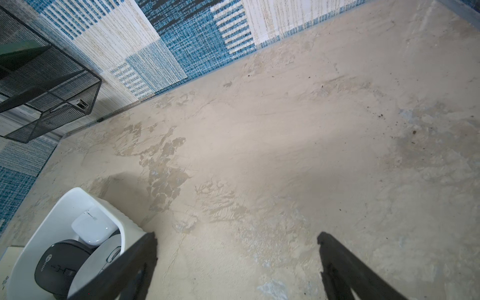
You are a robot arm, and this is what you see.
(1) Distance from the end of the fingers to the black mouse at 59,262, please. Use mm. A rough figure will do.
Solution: Approx. 339 millimeters.
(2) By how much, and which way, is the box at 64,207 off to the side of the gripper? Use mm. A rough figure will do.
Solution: Left: 330 millimeters.
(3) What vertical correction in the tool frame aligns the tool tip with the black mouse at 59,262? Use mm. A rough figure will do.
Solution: Down: 174 millimeters.
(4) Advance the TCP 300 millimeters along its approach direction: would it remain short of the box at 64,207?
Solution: No.
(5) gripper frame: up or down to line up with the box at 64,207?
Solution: Down.
